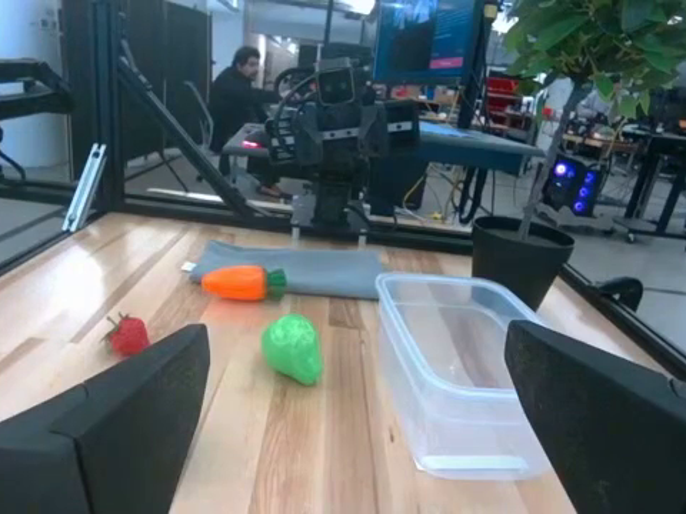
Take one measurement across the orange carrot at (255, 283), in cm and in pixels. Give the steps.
Physical size ≈ 9.0 cm
Edge pixels: (202, 283), (285, 283)
Size in pixels = 285 − 202 = 83 px
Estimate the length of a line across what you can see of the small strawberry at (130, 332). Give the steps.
Physical size ≈ 3.2 cm
Edge pixels: (106, 340), (144, 328)
Size in pixels = √((144 − 106)² + (340 − 328)²) = 40 px
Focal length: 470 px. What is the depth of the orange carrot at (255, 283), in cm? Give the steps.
Distance from the camera = focal length × physical size ÷ size in pixels = 470 × 9.0 ÷ 83 = 51.0 cm
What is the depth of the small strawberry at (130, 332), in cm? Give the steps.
Distance from the camera = focal length × physical size ÷ size in pixels = 470 × 3.2 ÷ 40 = 37.6 cm
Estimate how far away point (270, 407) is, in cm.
36.2
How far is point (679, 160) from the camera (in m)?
4.384
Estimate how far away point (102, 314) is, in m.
0.458
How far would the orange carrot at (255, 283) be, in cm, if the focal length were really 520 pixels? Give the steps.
Distance from the camera = focal length × physical size ÷ size in pixels = 520 × 9.0 ÷ 83 = 56.4 cm
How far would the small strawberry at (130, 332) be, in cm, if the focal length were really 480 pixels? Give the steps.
Distance from the camera = focal length × physical size ÷ size in pixels = 480 × 3.2 ÷ 40 = 38.4 cm
